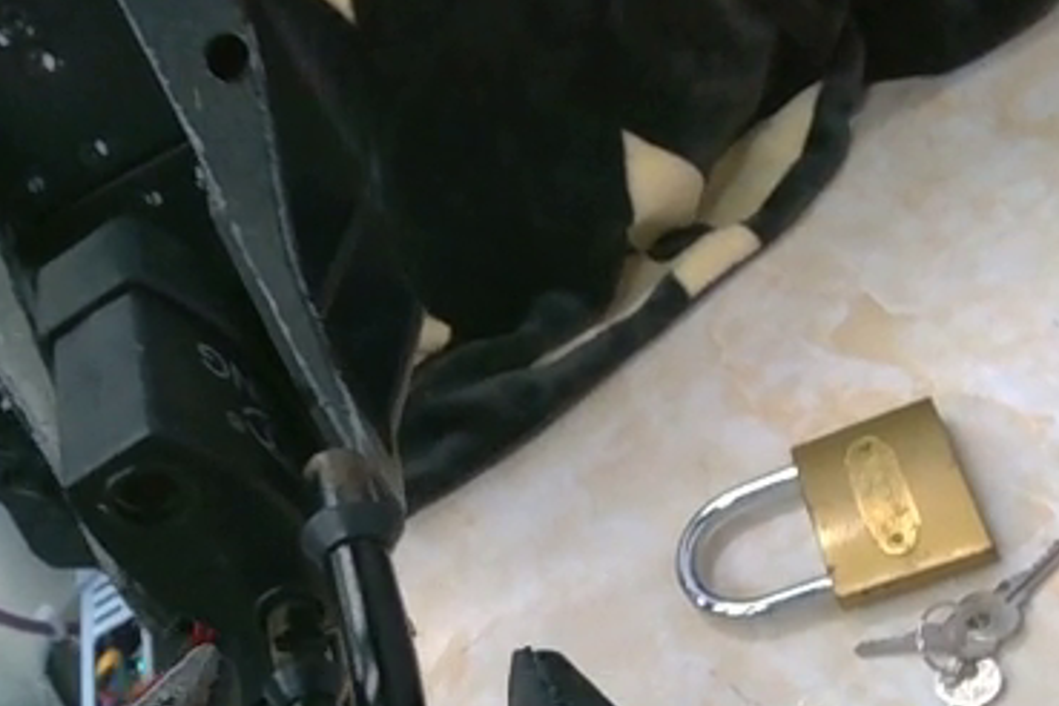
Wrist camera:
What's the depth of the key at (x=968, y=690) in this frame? approximately 14.6 in
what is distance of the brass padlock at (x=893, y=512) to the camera approximately 15.9 in
